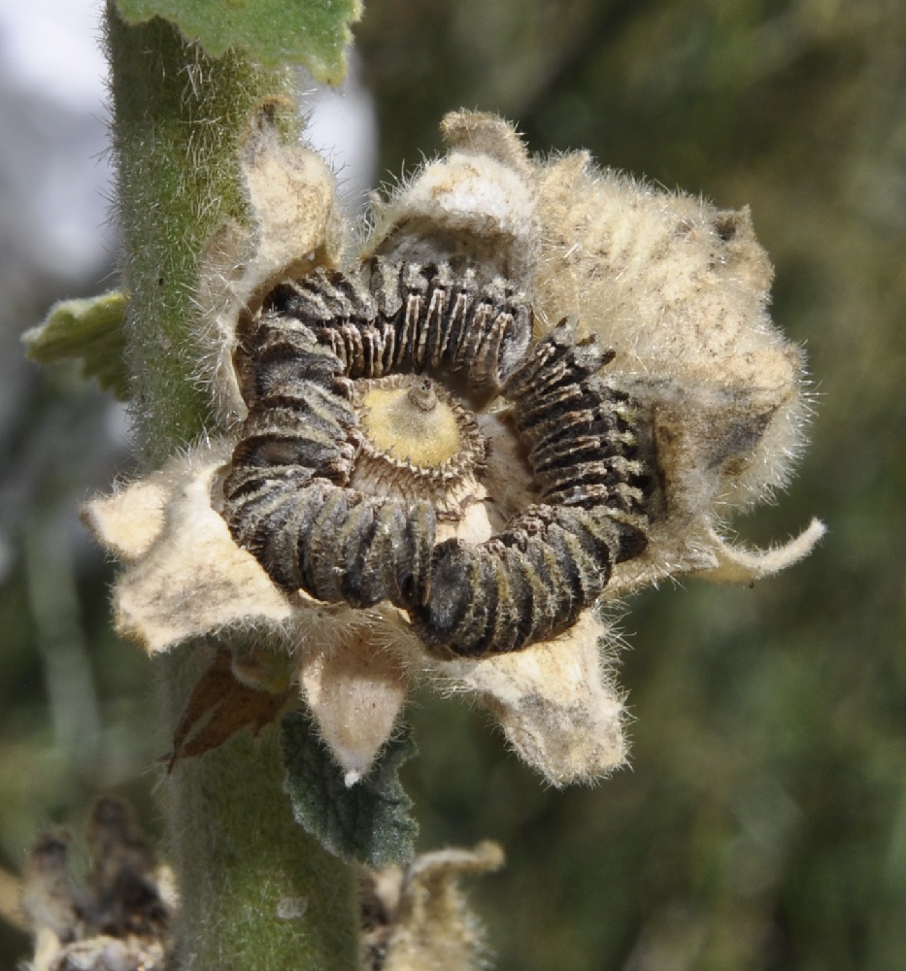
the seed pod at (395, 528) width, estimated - 17 mm
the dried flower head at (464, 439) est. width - 30 mm
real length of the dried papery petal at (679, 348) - 19 mm
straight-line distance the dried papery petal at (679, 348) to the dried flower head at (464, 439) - 10 mm
